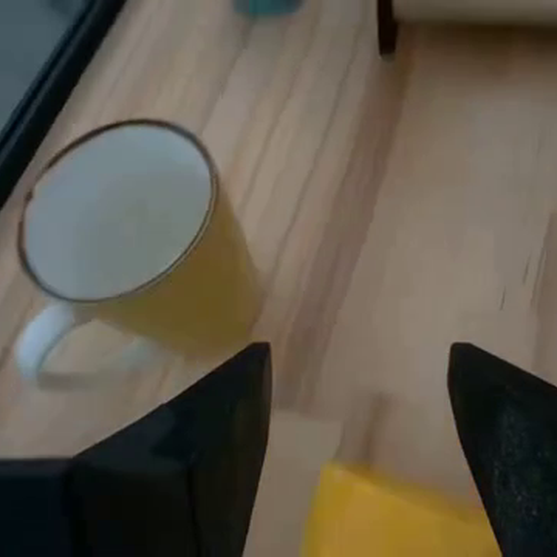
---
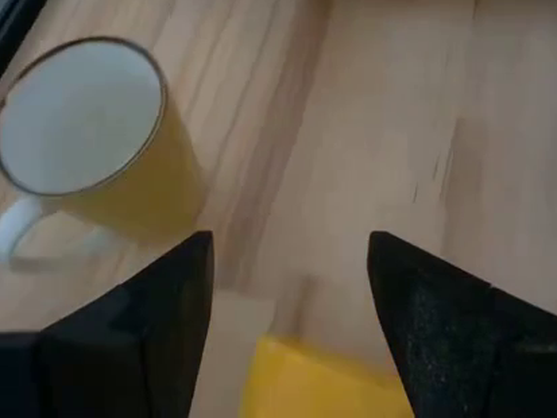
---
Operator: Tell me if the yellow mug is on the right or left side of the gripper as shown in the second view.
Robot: left
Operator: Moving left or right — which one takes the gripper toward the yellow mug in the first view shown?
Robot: left
